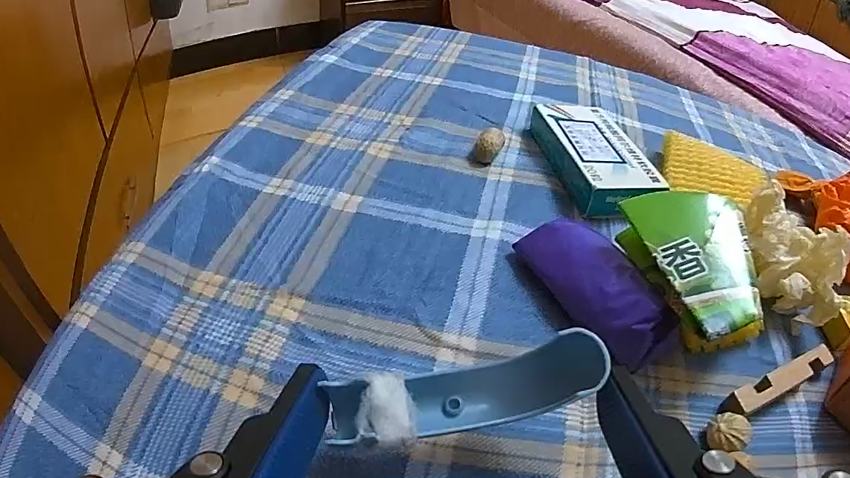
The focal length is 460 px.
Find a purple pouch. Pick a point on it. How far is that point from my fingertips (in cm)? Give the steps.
Where the fingertips would meet: at (466, 371), depth: about 13.1 cm
Purple pouch: at (593, 281), depth: about 16.9 cm
Forward = object depth - fingertip depth = 16.9 - 13.1 = 3.8 cm
Right of the fingertips: about 4.8 cm
Down from the fingertips: about -2.3 cm
Distance = sqrt(forward^2 + right^2 + down^2) = sqrt(3.8^2 + 4.8^2 + (-2.3)^2) = 6.5 cm
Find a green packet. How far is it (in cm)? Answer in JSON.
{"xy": [693, 234], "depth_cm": 15.7}
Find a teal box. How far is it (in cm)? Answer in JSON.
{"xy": [585, 147], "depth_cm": 24.0}
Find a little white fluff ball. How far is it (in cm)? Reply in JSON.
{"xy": [387, 416], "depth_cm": 10.5}
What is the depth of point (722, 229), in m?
0.156
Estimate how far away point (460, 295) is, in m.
0.181
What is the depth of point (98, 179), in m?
0.514
